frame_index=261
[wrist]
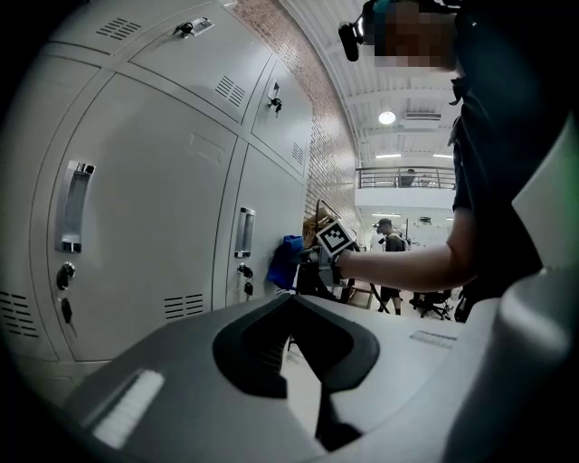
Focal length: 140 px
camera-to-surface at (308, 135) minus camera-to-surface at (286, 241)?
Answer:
17.8 centimetres
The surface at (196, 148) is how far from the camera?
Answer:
18.1 centimetres
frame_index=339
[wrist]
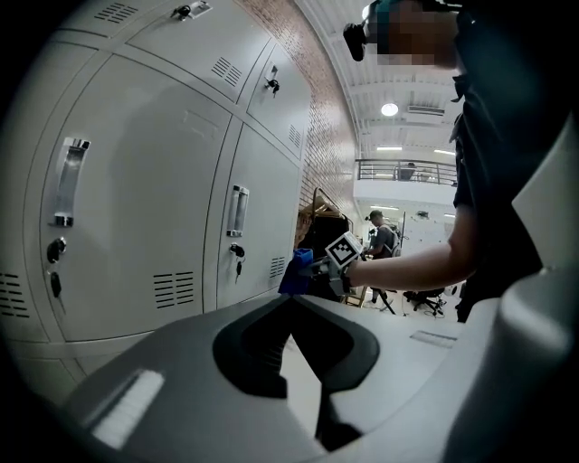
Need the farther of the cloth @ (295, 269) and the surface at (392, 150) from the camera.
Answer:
The surface at (392, 150)
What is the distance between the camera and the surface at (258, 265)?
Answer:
34.7 centimetres
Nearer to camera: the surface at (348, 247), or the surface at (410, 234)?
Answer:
The surface at (348, 247)
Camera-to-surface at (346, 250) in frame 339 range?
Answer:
32.6 centimetres
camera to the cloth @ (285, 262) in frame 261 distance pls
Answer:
38.4 centimetres
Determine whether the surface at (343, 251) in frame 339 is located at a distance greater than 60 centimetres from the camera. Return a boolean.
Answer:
False
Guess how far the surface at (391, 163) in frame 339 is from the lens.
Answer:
409.2 centimetres
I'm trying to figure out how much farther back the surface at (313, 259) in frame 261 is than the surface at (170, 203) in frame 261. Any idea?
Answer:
18.5 centimetres
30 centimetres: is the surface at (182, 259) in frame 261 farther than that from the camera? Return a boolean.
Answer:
False
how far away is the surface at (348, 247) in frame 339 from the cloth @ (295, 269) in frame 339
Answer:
16.7 centimetres
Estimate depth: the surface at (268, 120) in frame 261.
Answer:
31.6 centimetres
